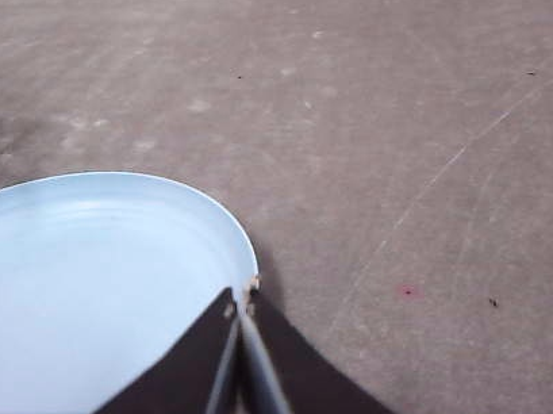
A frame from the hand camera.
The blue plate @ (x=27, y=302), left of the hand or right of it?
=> left
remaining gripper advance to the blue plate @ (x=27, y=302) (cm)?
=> 14.9 cm
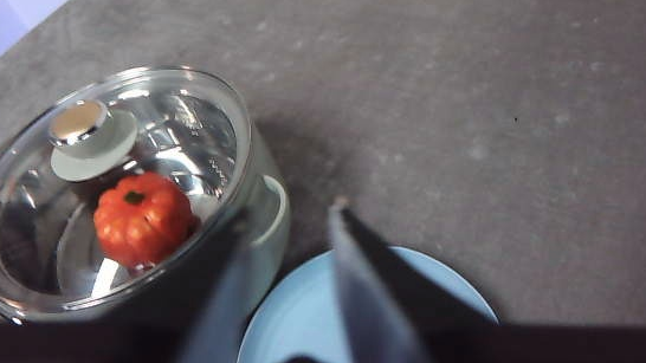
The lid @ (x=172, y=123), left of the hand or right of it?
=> left
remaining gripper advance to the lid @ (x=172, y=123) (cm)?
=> 36.2 cm
